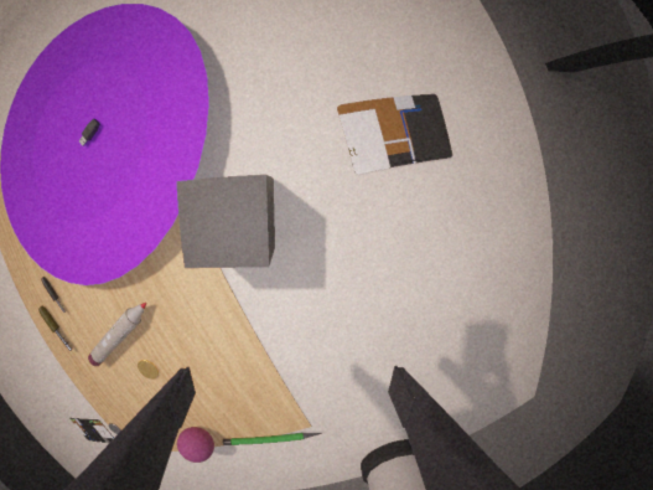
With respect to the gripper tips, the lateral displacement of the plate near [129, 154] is 13cm to the left.
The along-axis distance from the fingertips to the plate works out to 12cm.
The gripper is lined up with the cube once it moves 4cm to the left and 5cm up.
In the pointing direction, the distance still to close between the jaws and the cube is 7cm.
